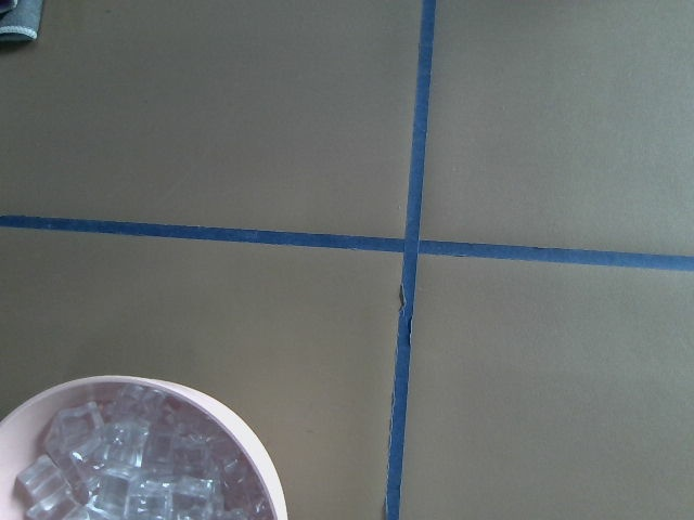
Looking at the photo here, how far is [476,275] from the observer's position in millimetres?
362

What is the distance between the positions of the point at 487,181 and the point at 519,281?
2.99 inches

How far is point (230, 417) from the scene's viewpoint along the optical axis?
11.88 inches

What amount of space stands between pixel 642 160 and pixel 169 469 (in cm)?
38.3

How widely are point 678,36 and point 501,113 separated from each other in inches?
5.35

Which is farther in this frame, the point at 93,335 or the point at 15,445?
the point at 93,335

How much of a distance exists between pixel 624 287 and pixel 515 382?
0.101 meters

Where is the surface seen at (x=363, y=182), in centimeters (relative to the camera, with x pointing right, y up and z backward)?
(1.2, 5.7, -37.7)

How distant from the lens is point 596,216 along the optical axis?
1.165 ft

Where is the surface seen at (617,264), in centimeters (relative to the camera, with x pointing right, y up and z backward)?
(18.9, -0.5, -35.1)

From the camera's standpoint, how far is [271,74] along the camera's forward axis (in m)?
0.394

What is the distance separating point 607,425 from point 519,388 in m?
0.063

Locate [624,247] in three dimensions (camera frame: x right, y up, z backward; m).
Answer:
(0.193, 0.008, -0.351)

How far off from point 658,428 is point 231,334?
1.009ft

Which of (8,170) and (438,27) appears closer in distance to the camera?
(438,27)

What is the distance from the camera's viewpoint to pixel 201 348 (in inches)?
15.02

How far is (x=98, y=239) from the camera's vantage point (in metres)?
0.399

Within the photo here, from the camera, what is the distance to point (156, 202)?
396mm

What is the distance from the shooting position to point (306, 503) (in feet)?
1.187

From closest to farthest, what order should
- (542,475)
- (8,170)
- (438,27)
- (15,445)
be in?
(15,445) < (542,475) < (438,27) < (8,170)

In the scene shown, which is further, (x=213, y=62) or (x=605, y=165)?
(x=213, y=62)

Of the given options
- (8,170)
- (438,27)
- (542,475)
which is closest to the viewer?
(542,475)

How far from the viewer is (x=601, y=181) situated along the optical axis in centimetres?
35.7
